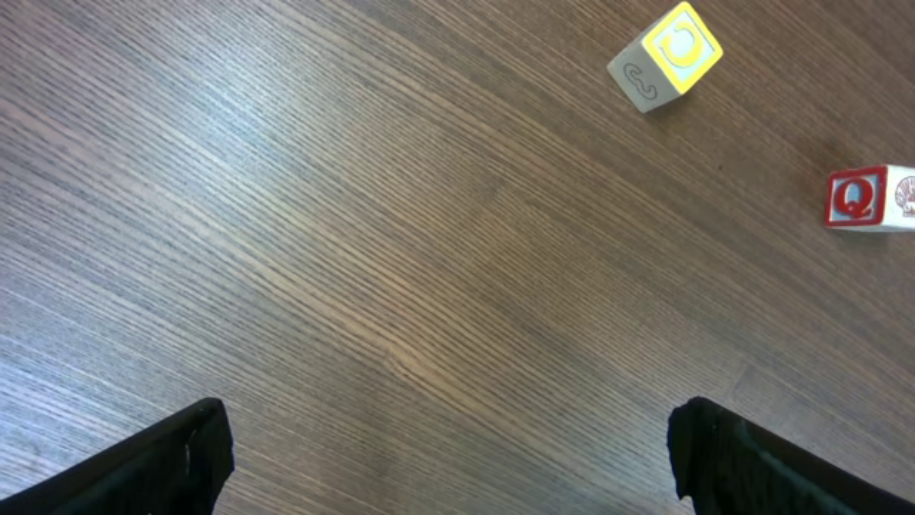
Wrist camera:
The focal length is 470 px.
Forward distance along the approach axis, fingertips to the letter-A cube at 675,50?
Around 14.7cm to go.
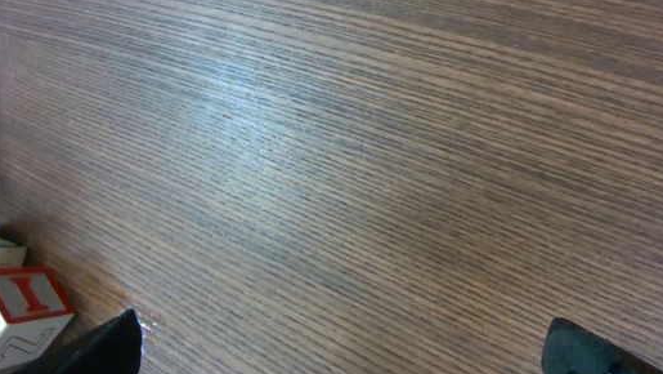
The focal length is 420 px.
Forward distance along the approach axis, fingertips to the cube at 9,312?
Around 5.3cm to go.
